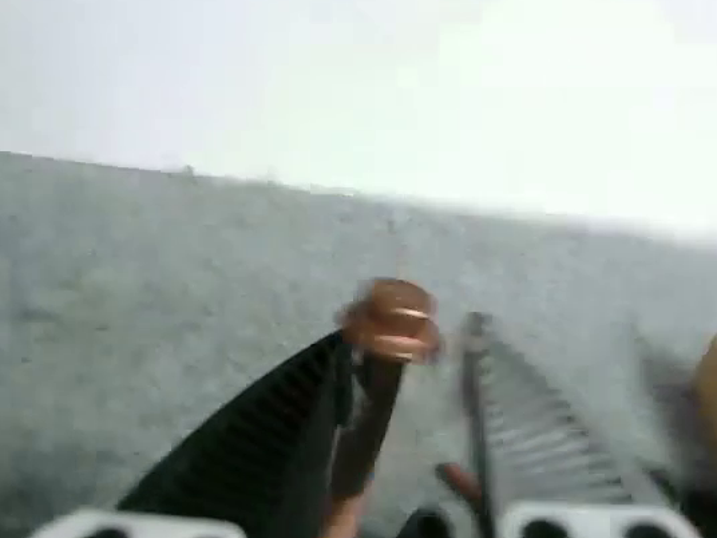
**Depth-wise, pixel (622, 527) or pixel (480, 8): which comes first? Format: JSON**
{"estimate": "pixel (622, 527)"}

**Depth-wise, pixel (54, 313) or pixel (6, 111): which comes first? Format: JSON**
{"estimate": "pixel (54, 313)"}

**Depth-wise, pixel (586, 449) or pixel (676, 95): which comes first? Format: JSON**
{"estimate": "pixel (586, 449)"}

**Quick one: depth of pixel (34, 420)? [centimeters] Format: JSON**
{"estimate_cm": 24.9}

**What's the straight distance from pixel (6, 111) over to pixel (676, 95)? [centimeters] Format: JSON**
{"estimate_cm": 50.1}

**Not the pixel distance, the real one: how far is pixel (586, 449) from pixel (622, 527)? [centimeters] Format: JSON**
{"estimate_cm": 1.7}

